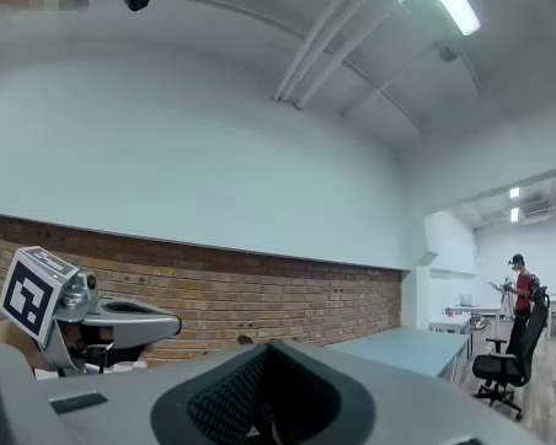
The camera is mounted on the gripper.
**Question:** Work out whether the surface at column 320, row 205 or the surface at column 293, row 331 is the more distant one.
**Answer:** the surface at column 320, row 205

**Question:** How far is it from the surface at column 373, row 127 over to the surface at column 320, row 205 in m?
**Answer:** 1.49 metres

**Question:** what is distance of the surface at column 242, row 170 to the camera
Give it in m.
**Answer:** 1.13 metres

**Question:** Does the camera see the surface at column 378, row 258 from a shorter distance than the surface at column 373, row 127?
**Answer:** yes

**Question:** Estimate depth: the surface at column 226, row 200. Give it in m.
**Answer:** 1.04 metres

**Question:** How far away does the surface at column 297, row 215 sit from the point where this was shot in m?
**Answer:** 1.23 metres

